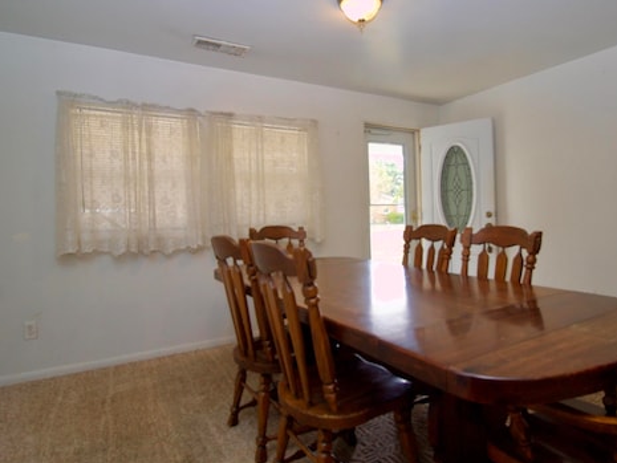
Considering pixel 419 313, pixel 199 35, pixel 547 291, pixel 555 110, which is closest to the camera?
pixel 419 313

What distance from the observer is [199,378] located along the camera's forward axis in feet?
8.98

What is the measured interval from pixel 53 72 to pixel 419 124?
338 cm

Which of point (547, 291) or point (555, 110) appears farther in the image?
point (555, 110)

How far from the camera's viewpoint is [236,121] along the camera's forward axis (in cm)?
339

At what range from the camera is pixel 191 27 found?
104 inches

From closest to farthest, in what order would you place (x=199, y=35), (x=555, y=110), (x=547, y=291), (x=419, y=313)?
(x=419, y=313), (x=547, y=291), (x=199, y=35), (x=555, y=110)

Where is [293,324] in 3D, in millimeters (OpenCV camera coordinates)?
(-42, 296, 1300)

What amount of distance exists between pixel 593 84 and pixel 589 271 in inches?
59.7

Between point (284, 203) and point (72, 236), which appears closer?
point (72, 236)

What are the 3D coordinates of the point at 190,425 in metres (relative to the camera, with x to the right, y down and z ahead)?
(-0.60, 0.99, 2.14)

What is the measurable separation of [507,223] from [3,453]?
157 inches

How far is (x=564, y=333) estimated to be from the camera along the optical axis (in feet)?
3.45

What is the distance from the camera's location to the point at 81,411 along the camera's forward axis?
2.35m

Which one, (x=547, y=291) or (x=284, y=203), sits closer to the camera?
(x=547, y=291)

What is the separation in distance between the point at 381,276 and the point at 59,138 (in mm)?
2377

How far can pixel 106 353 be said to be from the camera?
10.1 feet

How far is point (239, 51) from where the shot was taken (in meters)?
3.01

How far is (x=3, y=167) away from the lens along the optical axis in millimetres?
2771

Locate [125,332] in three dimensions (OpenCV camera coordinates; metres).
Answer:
(-1.34, 0.74, 3.11)

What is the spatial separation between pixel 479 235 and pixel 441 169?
7.61 feet

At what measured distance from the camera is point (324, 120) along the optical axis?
3.84 meters

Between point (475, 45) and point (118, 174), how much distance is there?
2.80 meters
